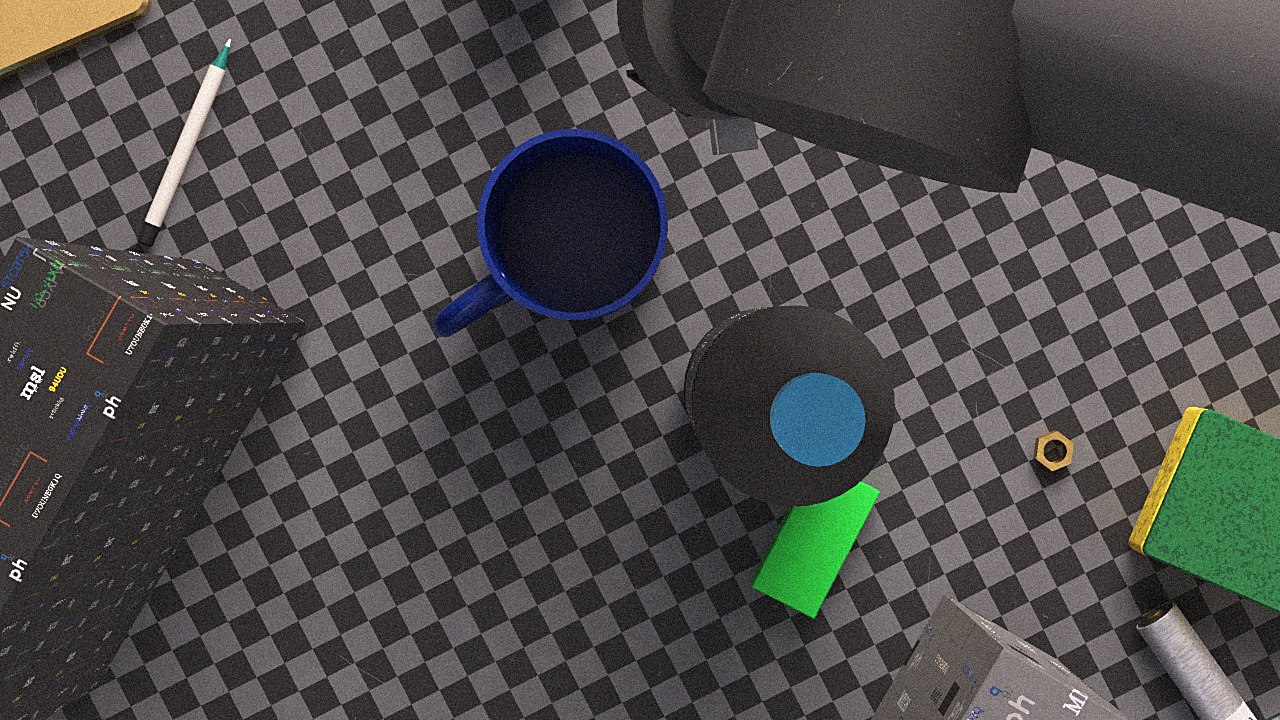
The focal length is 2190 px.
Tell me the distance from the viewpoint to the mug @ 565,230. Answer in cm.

100.7 centimetres

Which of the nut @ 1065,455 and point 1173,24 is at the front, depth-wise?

point 1173,24

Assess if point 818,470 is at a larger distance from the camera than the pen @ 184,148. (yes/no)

no

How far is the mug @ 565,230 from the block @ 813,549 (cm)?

18.5 centimetres

